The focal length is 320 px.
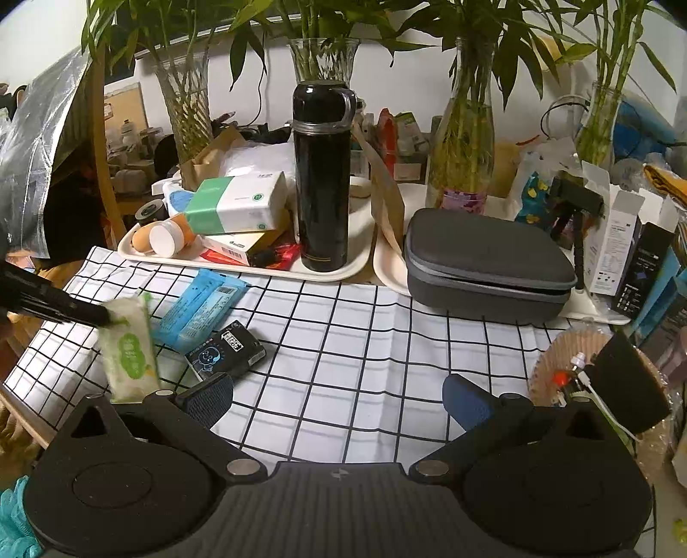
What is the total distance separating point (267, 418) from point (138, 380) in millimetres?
131

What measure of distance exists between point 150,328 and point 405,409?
25.9 centimetres

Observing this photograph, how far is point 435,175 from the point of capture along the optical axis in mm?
475

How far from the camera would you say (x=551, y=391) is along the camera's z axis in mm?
279

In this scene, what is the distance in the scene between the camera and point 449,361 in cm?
32.8

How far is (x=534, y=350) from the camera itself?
33.1 centimetres

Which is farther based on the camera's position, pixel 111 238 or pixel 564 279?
pixel 111 238

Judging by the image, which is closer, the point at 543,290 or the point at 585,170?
the point at 543,290

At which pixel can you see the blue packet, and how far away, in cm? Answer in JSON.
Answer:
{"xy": [202, 305], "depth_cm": 37.5}

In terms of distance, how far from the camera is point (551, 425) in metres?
0.064

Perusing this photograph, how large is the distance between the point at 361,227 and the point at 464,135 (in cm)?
21.9

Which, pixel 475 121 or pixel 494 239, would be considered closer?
pixel 494 239

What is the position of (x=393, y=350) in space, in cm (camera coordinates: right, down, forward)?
(5.7, 5.5, 33.8)

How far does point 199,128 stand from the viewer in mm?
489

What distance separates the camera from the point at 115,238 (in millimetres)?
686

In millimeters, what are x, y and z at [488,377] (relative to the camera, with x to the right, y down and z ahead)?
(158, 83, 311)

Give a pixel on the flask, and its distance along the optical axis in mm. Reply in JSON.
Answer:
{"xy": [322, 180], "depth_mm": 343}

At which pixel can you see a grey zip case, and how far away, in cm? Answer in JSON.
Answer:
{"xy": [490, 262], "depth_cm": 32.2}

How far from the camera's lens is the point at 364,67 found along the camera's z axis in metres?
0.760

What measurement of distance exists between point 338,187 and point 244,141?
33.4 centimetres

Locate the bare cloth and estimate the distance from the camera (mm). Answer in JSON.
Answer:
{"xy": [365, 344], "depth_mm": 349}

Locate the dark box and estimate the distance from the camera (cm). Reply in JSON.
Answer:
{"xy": [228, 350], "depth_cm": 31.3}

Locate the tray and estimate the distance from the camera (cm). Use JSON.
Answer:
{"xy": [352, 262], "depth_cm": 43.5}
